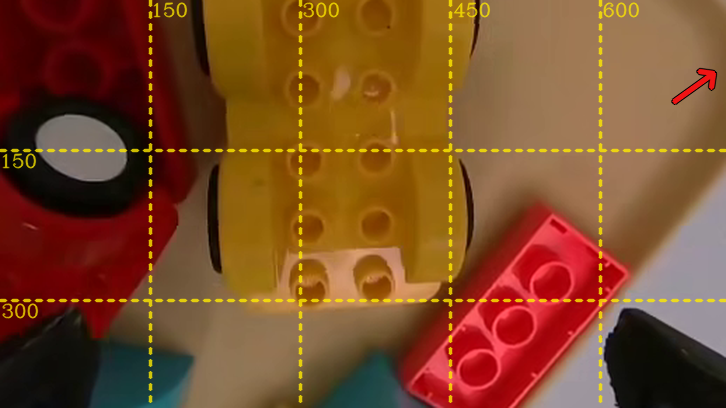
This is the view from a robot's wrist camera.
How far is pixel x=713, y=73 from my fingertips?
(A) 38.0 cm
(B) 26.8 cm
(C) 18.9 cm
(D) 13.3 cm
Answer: (D)
